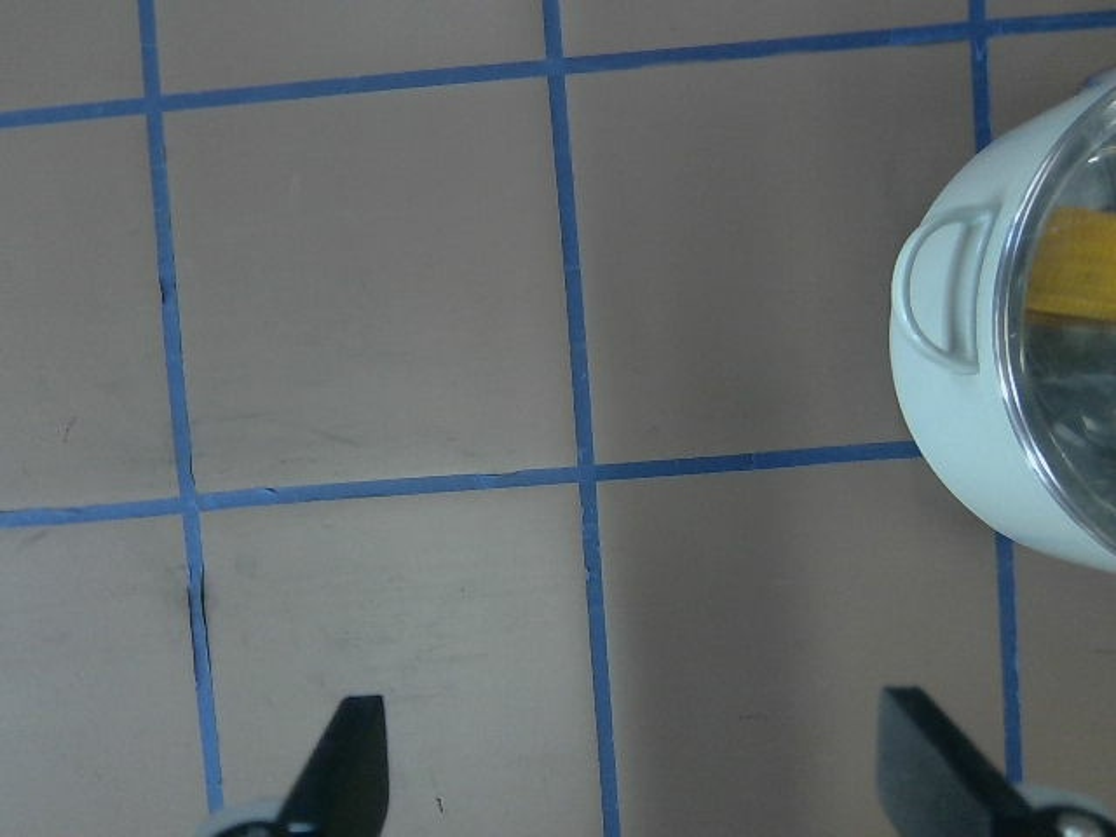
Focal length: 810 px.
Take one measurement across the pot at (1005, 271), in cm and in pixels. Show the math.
True size ≈ 19.0 cm
Opposite edges: (1003, 136), (1003, 532)
Size in pixels = 532 − 136 = 396 px
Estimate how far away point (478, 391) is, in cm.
47.5
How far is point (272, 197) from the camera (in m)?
0.475
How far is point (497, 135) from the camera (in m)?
0.470
